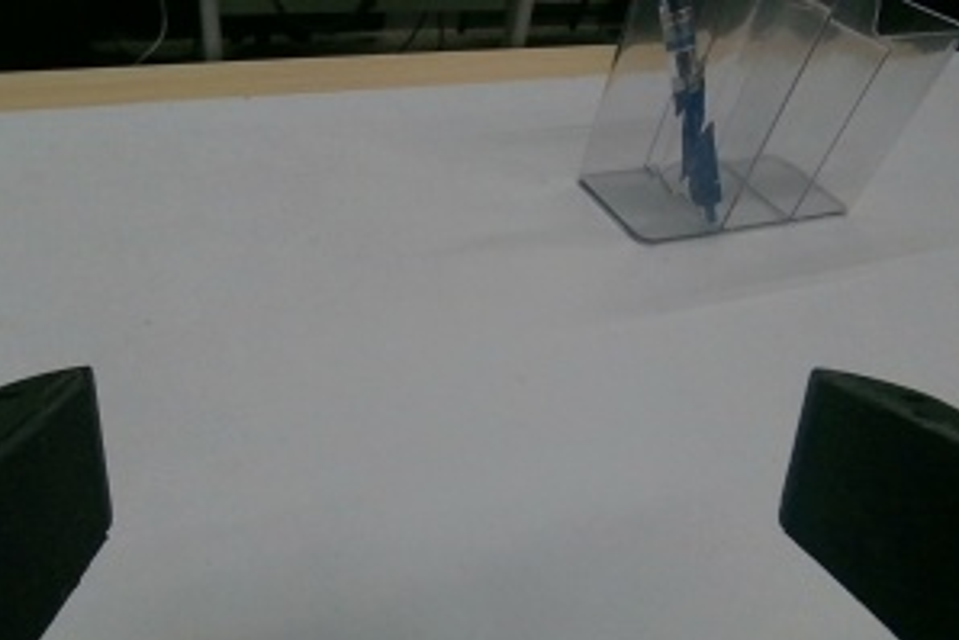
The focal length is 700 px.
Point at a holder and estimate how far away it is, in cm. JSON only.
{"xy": [767, 88], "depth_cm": 27.3}
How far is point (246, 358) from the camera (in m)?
0.23
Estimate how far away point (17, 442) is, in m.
0.07
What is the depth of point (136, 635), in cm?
16.6
